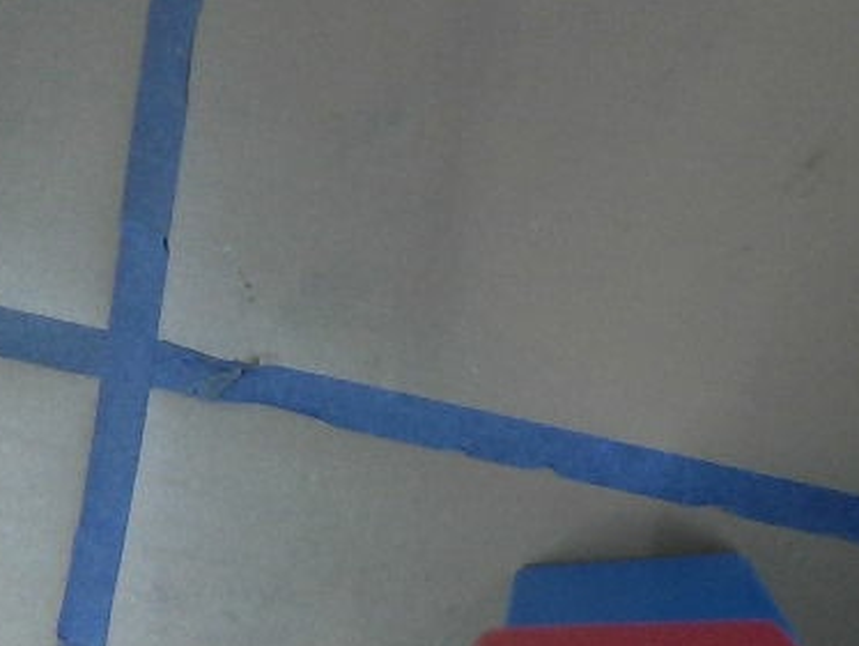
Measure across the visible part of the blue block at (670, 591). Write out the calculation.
Real span ~ 4.8 cm
Edges: (516, 588), (766, 594)
Span in pixels = sqrt((766 - 516)**2 + (594 - 588)**2) = 250 px
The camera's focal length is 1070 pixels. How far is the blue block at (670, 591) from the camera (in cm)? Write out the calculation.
Depth = focal length * real span / span in pixels = 1070 * 4.8 / 250 = 20.5 cm
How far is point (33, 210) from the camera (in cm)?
20.9
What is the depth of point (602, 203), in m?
0.21
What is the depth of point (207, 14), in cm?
20.2
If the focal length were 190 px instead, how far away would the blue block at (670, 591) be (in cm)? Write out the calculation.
Depth = focal length * real span / span in pixels = 190 * 4.8 / 250 = 3.6 cm
